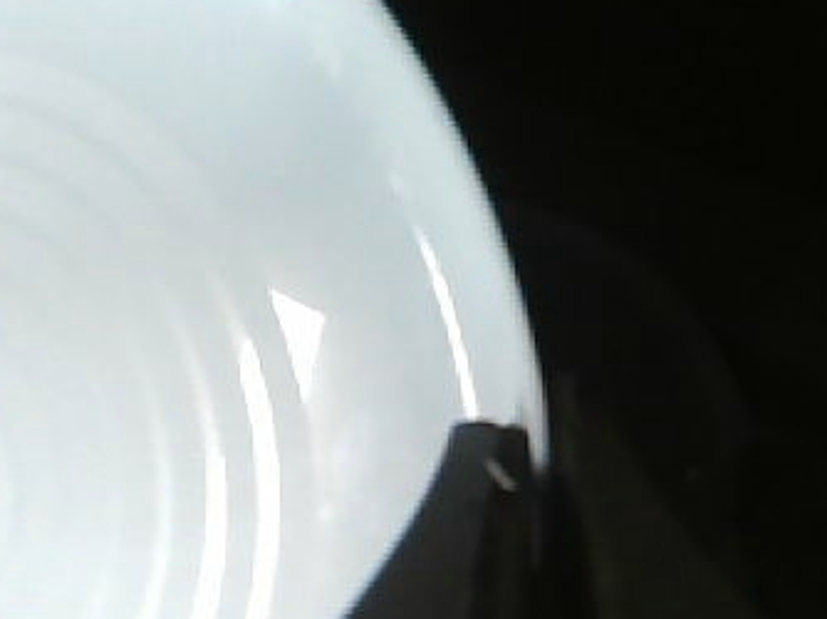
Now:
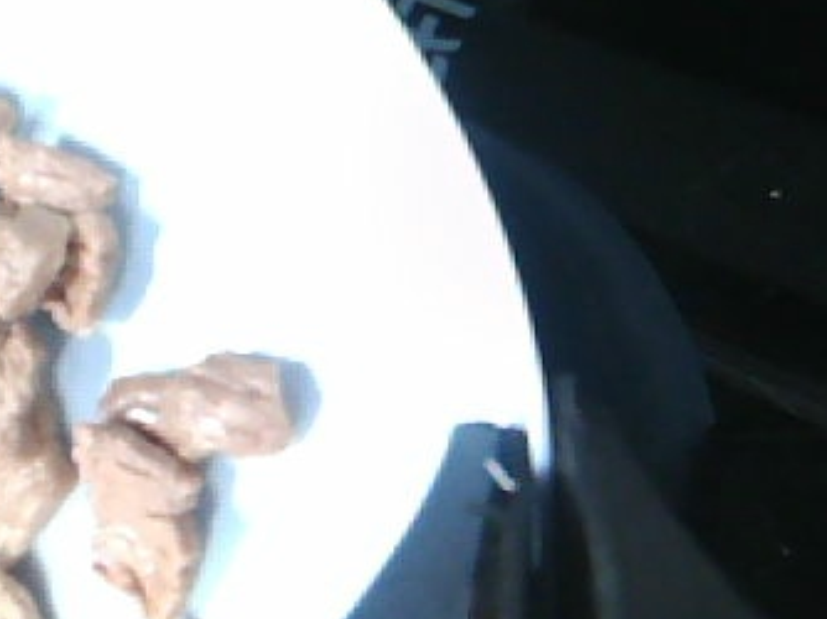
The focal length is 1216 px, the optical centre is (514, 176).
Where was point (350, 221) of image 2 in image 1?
hidden
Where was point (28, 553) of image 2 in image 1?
out of view
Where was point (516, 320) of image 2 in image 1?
moved
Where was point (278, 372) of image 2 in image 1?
out of view
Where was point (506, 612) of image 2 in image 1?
on the gripper
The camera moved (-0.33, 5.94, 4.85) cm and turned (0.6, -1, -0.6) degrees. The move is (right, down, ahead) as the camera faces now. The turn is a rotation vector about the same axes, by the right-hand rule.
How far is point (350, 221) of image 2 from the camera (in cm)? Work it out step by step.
Match in image 1: hidden, so can't triangulate
Estimated depth ≈ 13.0 cm
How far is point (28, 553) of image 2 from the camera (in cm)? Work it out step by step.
Match in image 1: out of view, so can't triangulate
Estimated depth ≈ 14.4 cm
